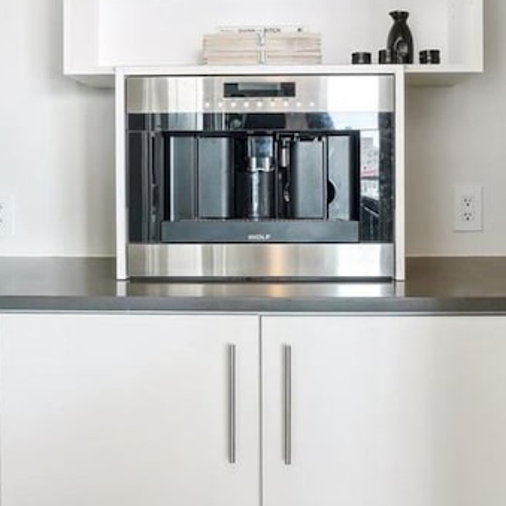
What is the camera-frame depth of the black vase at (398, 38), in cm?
191.4
